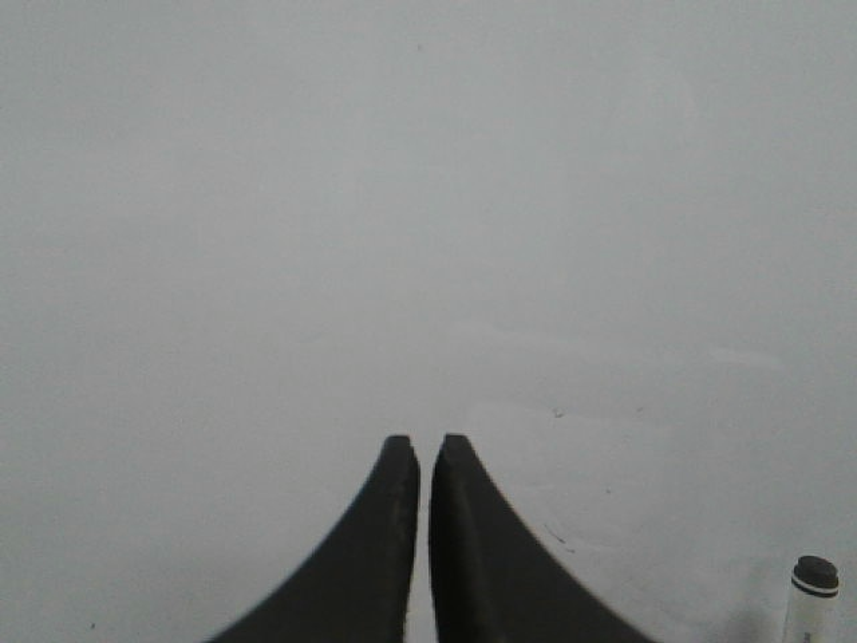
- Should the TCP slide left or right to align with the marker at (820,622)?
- Right
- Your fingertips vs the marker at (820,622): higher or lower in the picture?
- Higher
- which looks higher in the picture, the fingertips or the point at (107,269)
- The point at (107,269)
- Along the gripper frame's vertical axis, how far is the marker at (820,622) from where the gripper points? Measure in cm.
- Down 14.4 cm
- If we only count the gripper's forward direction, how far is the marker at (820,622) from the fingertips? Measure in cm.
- 10.3 cm
